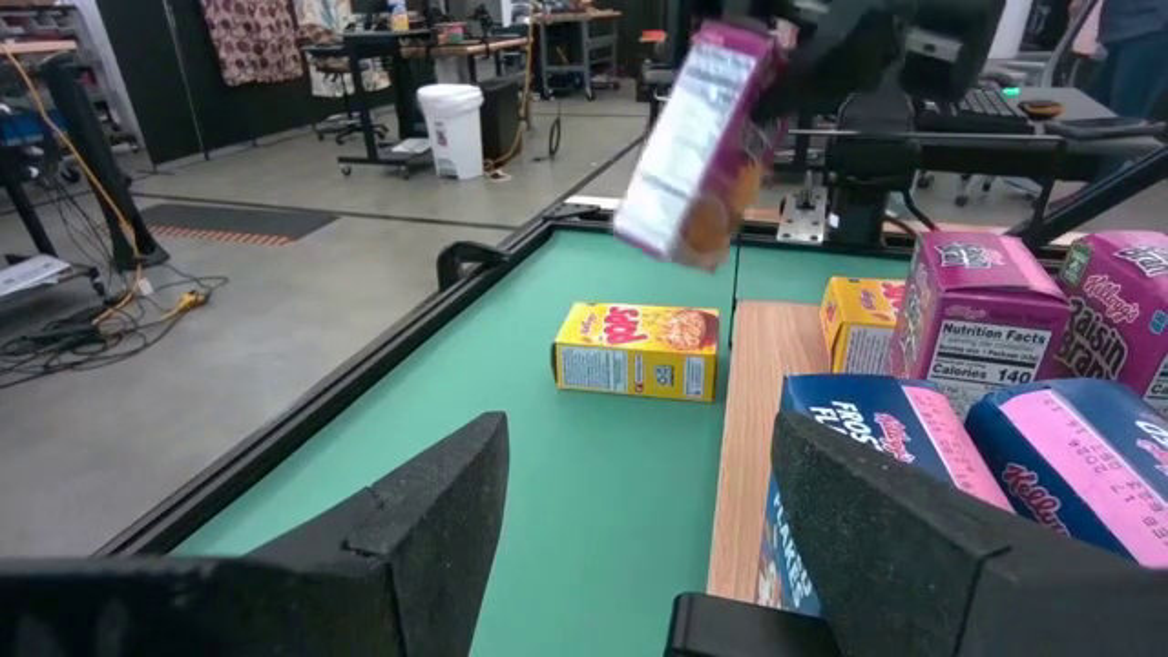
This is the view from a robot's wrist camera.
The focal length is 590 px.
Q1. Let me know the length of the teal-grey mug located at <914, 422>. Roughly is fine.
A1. Not in view

